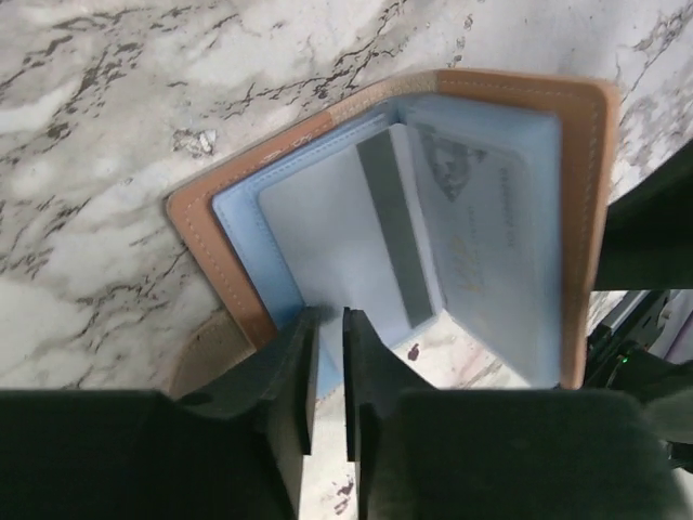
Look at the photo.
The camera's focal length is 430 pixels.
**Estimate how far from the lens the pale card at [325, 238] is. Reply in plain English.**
It's 5.6 in away.

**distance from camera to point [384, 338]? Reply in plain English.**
That's 6.9 in.

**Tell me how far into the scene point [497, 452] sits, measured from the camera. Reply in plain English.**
Maybe 1.2 in.

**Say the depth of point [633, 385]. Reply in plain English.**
Looks like 13.9 in.

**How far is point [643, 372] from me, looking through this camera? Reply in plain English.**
Somewhere near 13.9 in.

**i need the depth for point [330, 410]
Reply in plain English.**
I'd estimate 7.4 in.

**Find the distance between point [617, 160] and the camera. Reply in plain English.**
I'd estimate 10.5 in.

